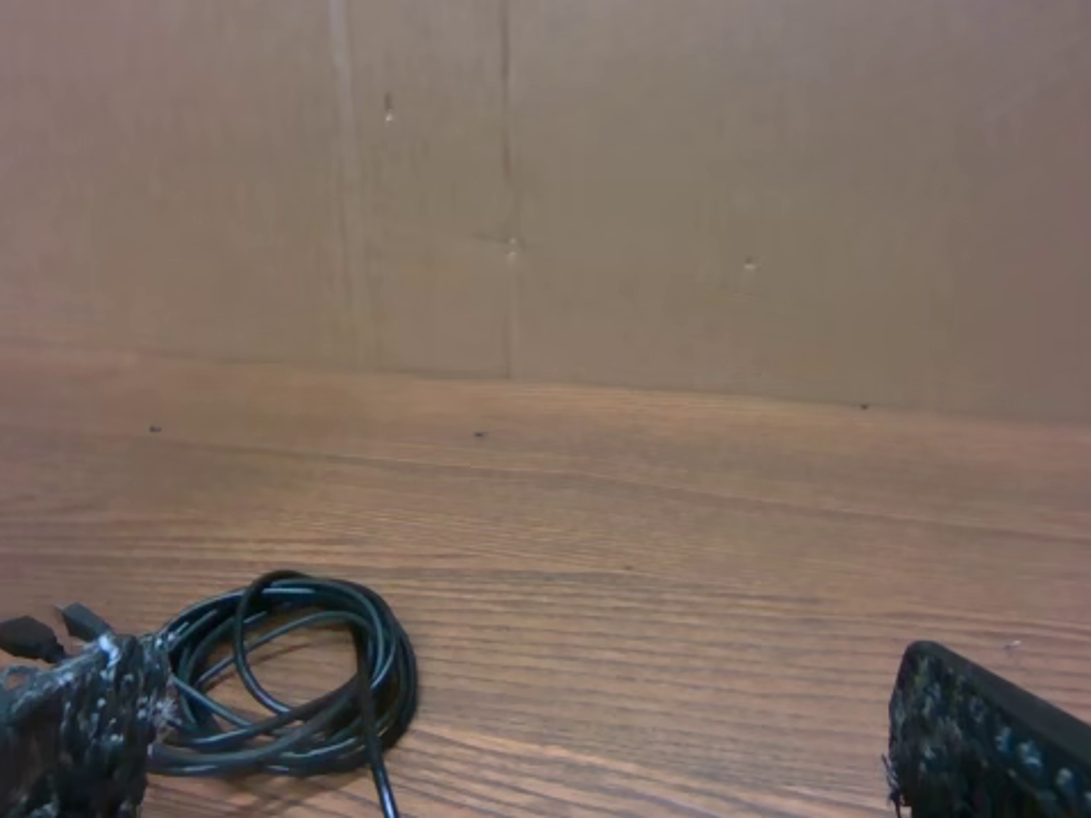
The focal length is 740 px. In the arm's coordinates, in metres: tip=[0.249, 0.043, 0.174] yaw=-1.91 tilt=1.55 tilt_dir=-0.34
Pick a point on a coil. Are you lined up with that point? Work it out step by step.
Coil: at (292, 669)
Spot straight below the gripper: below the picture
Offset right in the picture ~ -0.119 m
Offset up in the picture ~ 0.186 m
Picture right, in the arm's axes = (cos(yaw), sin(yaw)) = (cos(-1.91), sin(-1.91)) = (-0.333, -0.943)
Picture up, in the arm's axes = (-sin(yaw), cos(yaw)) = (0.943, -0.333)
Move = offset right * picture right + offset up * picture up = -0.119 * (-0.333, -0.943) + 0.186 * (0.943, -0.333) = (0.215, 0.050) m
New position = tip + move = (0.249, 0.043) + (0.215, 0.050) = (0.464, 0.093) m
Length of the move = sqrt(0.215**2 + 0.050**2) = 0.221 m
Lined up (within 0.02 m)? 0.221 >= 0.02, so no
